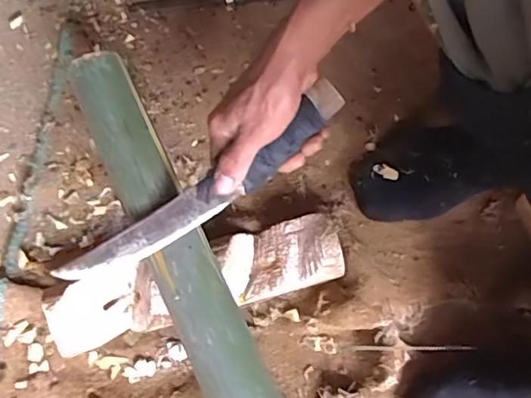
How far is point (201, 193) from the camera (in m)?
0.485
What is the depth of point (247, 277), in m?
0.544
